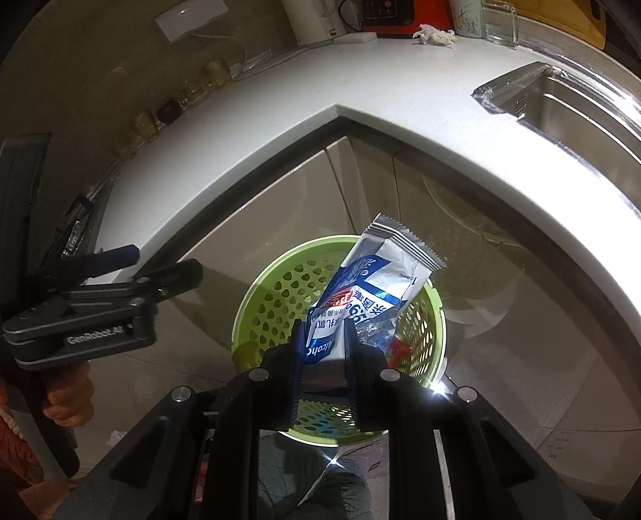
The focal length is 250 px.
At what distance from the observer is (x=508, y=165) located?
0.458ft

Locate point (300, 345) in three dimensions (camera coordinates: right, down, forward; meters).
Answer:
(-0.008, 0.035, 0.099)

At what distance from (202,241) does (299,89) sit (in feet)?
0.863

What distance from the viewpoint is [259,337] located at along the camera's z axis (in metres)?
0.361

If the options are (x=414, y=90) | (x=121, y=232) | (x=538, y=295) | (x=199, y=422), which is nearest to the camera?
(x=199, y=422)

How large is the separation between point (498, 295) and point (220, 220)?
1.102ft

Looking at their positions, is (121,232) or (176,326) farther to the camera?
(176,326)

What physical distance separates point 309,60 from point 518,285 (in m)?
0.565

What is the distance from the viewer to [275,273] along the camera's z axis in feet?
1.190

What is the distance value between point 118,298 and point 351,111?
265 millimetres

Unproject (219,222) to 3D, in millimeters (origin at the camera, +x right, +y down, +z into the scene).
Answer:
(-122, -46, 288)

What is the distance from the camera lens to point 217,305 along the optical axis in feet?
1.203

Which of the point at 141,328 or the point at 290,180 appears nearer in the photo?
the point at 141,328

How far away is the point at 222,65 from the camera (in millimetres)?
514

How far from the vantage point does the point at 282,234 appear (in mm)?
357

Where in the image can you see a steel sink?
(578, 104)

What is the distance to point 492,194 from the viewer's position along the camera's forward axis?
16.2cm

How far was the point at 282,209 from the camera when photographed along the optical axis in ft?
1.078
